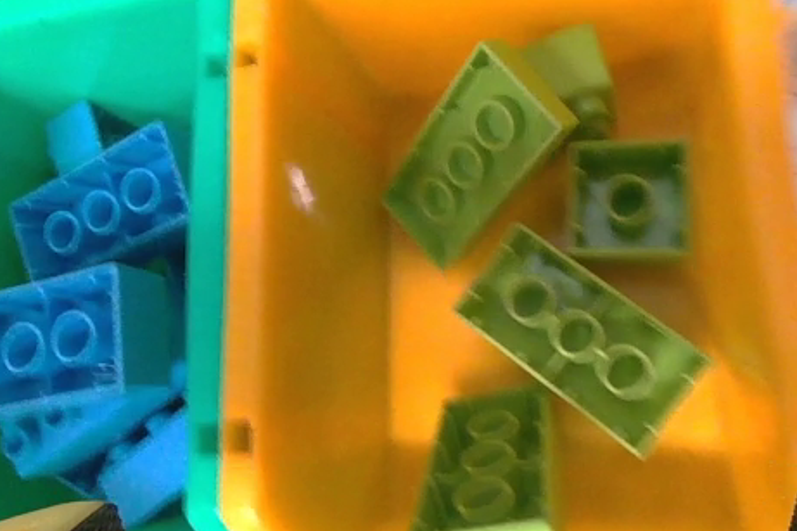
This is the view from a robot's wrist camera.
If the wrist camera were rolled a half turn about its viewing axis before the shot, which side of the blue brick @ column 82, row 338 would the green brick @ column 580, row 338 appear on, left or right?
a) left
b) right
-> a
If only the right half of the picture were blacked out, would the green brick @ column 580, row 338 be mostly blacked out too?
a) yes
b) no
-> a
Would you disagree or agree that, from the camera's view, the blue brick @ column 82, row 338 is not on the gripper's right?
a) agree
b) disagree
-> a
